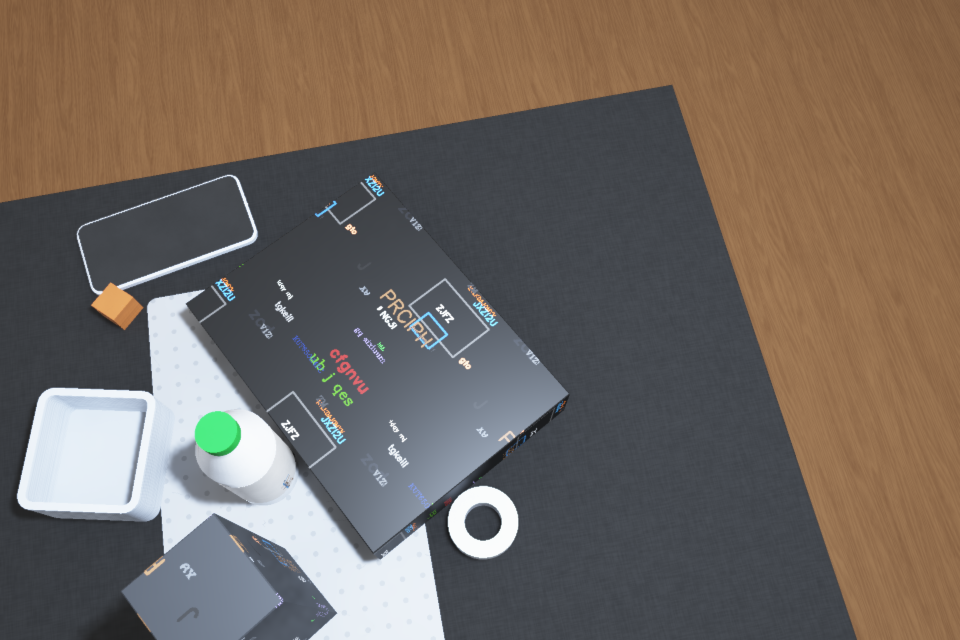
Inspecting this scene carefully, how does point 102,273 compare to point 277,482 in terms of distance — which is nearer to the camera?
point 277,482

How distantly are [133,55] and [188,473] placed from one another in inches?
61.29

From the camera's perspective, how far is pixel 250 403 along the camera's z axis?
79.2 cm

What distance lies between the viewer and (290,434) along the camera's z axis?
72.6cm

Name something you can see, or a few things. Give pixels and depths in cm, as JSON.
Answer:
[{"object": "bottle", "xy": [245, 456], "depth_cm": 64.5}, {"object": "cube", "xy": [117, 306], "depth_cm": 79.7}]

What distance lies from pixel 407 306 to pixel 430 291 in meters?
0.024

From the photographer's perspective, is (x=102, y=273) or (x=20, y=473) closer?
(x=20, y=473)

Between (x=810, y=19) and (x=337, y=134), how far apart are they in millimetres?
1136

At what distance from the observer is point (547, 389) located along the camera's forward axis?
0.739 m

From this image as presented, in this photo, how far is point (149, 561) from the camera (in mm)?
745

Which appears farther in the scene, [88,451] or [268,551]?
[88,451]

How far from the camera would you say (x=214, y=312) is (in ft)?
2.502

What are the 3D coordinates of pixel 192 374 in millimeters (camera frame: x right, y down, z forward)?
(-262, 50, 801)

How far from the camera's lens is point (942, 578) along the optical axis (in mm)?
1629

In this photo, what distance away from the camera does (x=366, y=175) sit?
2.869ft

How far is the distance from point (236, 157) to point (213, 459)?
55.68 inches

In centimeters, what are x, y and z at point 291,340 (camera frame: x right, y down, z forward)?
(-16.1, 1.8, 75.4)

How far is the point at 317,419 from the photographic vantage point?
73.0 centimetres
